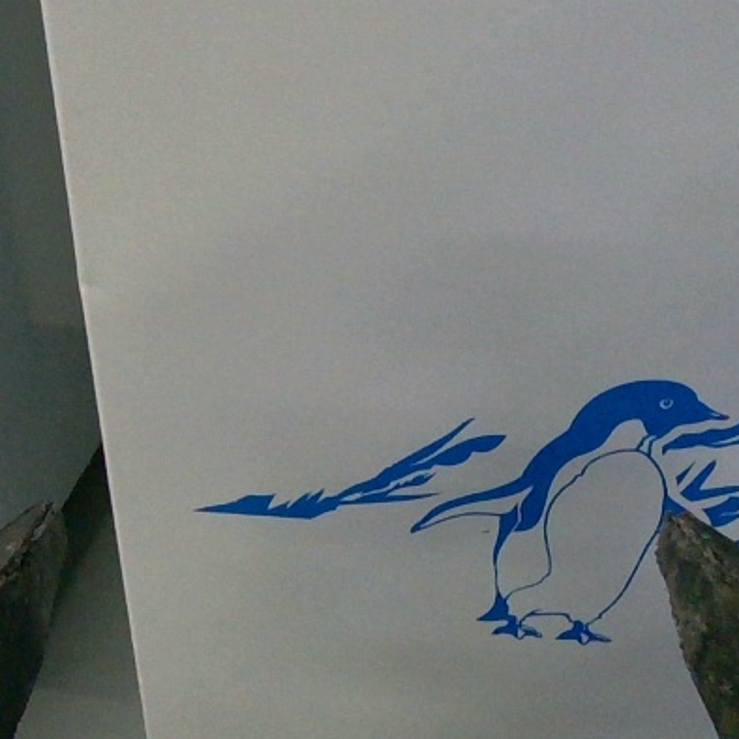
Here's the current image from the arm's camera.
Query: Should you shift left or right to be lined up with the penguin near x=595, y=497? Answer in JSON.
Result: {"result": "right"}
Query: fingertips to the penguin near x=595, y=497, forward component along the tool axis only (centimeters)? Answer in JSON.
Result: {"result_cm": 13.0}
